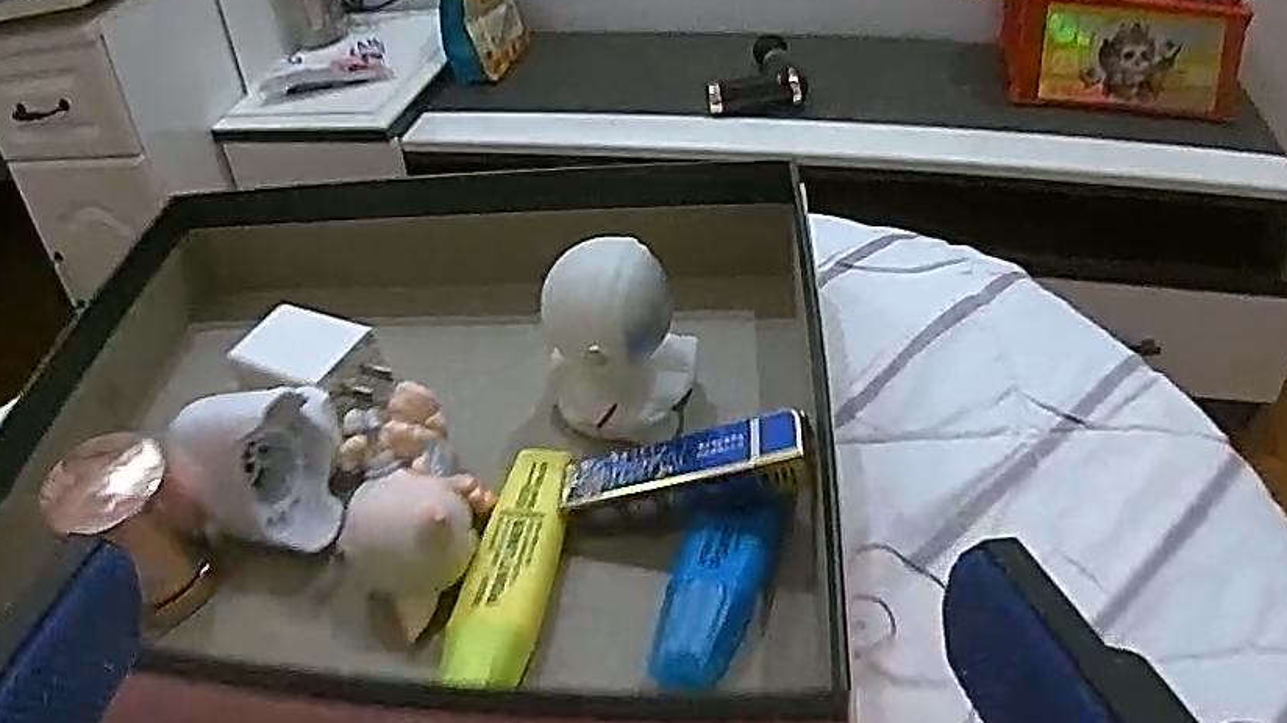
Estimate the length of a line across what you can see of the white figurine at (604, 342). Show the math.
Real size ≈ 4.2 cm
Edges: (549, 350), (676, 332)
Apparent size = sqrt((676 - 549)^2 + (350 - 332)^2) = 128 px
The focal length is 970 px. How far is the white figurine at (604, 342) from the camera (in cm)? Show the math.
Depth = focal length * real size / apparent size = 970 * 4.2 / 128 = 31.8 cm
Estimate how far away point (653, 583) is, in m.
0.28
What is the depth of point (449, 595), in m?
0.29
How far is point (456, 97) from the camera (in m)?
1.35
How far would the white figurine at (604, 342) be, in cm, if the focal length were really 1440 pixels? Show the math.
Depth = focal length * real size / apparent size = 1440 * 4.2 / 128 = 47.2 cm
